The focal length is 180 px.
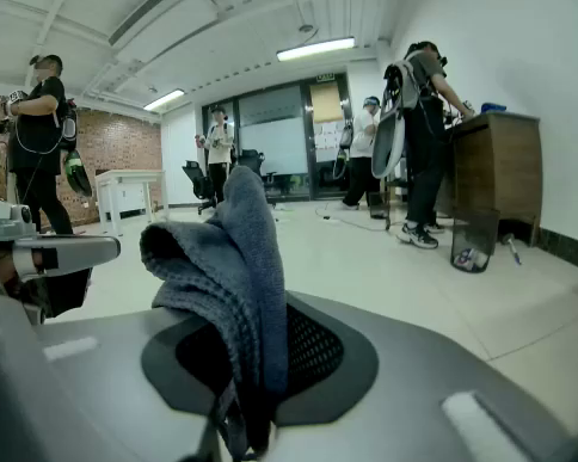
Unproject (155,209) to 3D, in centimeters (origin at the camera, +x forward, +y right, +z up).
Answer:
(369.0, -323.3, 44.1)

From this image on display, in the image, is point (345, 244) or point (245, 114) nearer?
point (345, 244)

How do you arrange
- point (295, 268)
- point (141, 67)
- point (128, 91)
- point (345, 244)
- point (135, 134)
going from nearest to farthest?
point (295, 268) → point (345, 244) → point (141, 67) → point (128, 91) → point (135, 134)

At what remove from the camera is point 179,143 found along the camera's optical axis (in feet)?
12.06

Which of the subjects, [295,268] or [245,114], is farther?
[245,114]

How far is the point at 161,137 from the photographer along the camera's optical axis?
12.384 ft

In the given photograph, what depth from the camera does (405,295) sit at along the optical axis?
61.1cm

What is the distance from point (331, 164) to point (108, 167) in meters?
4.69

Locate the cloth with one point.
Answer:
(232,263)

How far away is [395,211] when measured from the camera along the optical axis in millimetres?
2000

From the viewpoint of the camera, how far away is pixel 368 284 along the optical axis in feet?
2.34

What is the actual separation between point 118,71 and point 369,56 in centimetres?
457.2

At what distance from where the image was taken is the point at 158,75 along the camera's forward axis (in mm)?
2145

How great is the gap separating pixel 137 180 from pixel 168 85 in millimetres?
2685

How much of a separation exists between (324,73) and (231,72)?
76.43 inches

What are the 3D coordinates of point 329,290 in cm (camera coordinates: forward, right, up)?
(70.3, 15.7, -23.4)

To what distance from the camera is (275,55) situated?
2.41 meters

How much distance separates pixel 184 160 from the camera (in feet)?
12.33
